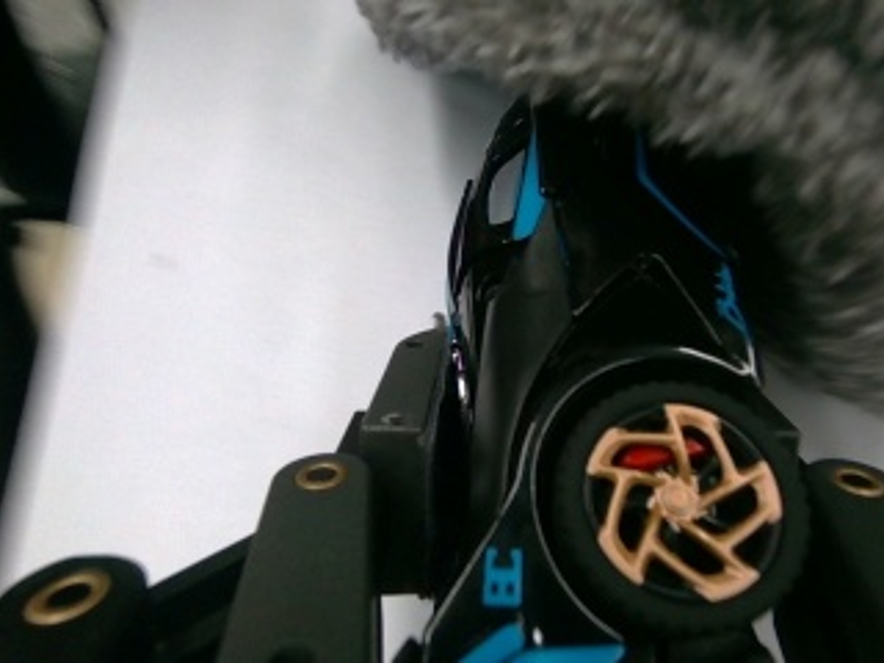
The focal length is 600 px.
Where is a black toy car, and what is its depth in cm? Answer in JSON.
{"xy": [636, 517], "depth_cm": 6.2}
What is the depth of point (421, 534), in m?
0.072
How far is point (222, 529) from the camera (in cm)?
11.7
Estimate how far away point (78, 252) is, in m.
0.151
